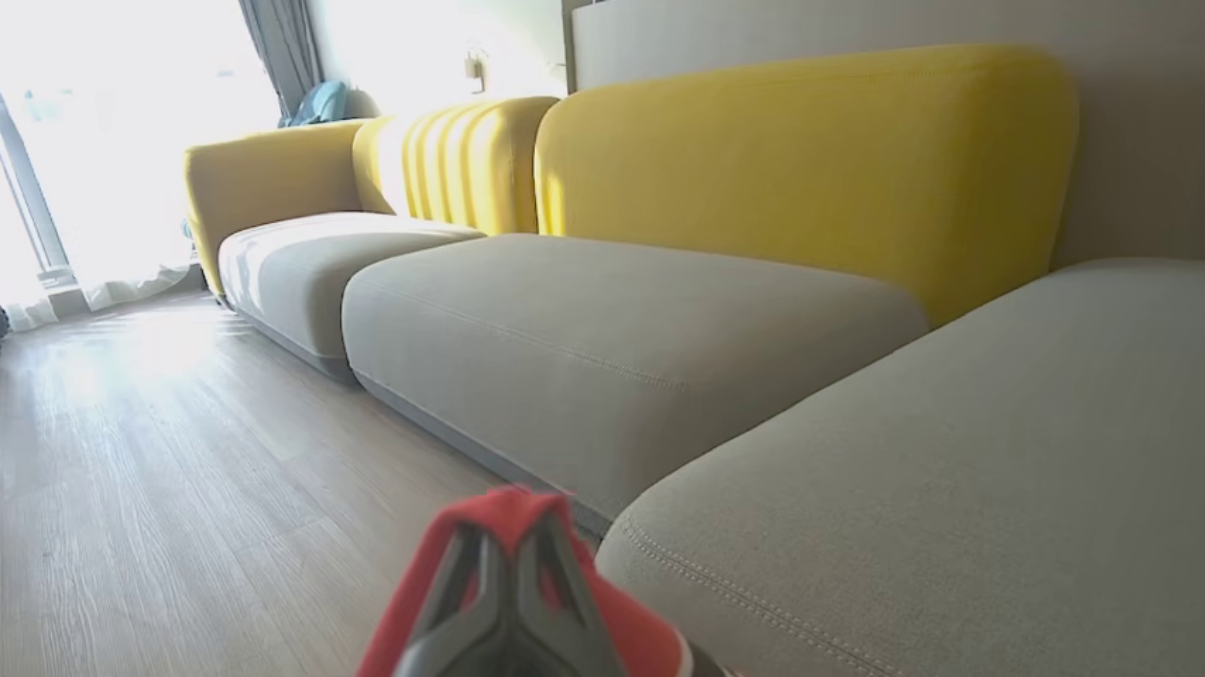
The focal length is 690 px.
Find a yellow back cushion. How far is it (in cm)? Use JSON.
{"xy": [874, 162], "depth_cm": 109.3}
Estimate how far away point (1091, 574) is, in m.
0.416
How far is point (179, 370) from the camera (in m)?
2.318
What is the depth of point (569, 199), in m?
1.786
